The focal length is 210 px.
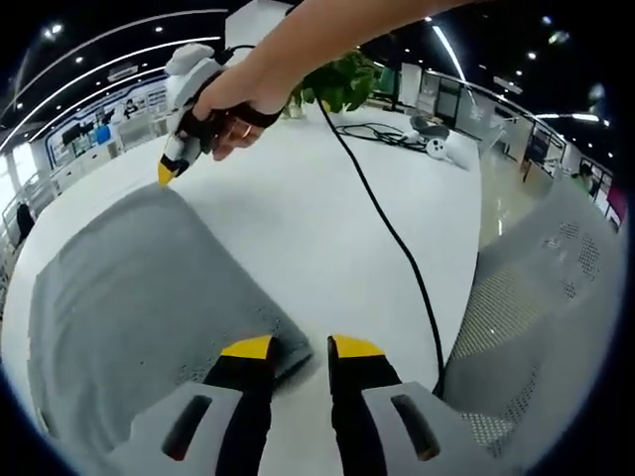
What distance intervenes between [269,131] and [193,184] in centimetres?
36.9

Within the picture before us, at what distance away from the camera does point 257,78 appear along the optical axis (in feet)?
0.477

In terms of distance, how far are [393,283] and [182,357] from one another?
0.183m

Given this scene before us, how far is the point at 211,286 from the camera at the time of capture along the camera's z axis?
0.163 meters

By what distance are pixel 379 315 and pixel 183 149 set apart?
27.8 cm

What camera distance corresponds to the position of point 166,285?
158mm

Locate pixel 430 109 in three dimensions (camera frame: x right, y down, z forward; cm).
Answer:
(366.5, -407.4, 477.6)

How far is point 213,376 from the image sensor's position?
0.214ft

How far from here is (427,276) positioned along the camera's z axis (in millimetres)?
180

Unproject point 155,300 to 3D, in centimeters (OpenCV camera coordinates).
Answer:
(-13.9, 5.3, 14.4)

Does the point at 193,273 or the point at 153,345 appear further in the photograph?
the point at 193,273

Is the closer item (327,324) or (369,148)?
(327,324)

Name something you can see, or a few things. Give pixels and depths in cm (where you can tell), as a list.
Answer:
- grey towel (129, 297)
- white table (317, 208): 25.4 cm
- grey mesh chair (536, 337)
- potted plant (342, 84): 51.8 cm
- black cable (401, 245)

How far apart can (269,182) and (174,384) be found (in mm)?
280

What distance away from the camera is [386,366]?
0.075m

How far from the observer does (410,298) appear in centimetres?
16.2

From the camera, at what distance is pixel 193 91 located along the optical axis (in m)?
0.164
